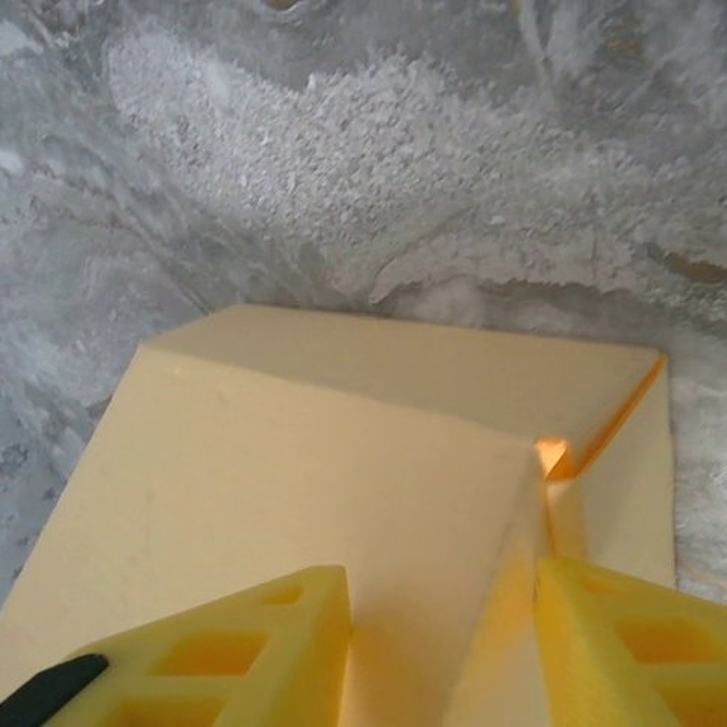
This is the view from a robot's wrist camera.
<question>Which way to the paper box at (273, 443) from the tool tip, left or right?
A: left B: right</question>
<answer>A</answer>
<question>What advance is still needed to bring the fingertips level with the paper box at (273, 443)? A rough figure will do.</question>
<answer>0.04 m</answer>
